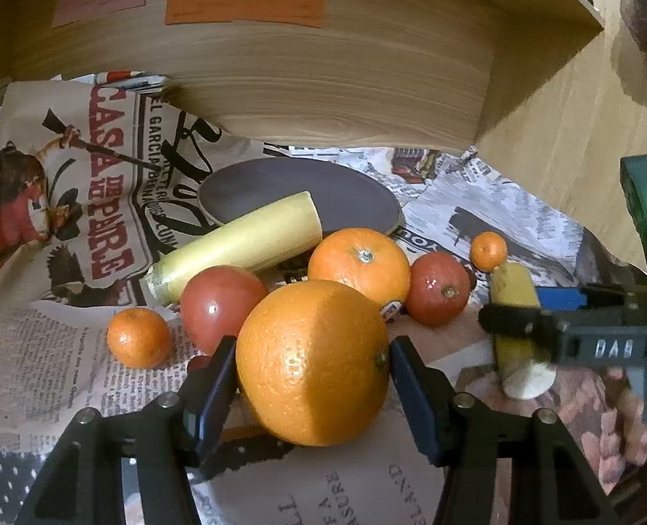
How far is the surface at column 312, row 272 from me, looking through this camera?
17.7 cm

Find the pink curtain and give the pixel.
The camera can't see the pink curtain from here.

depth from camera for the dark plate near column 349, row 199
31.1 cm

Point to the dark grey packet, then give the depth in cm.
No dark grey packet in view, so I can't say.

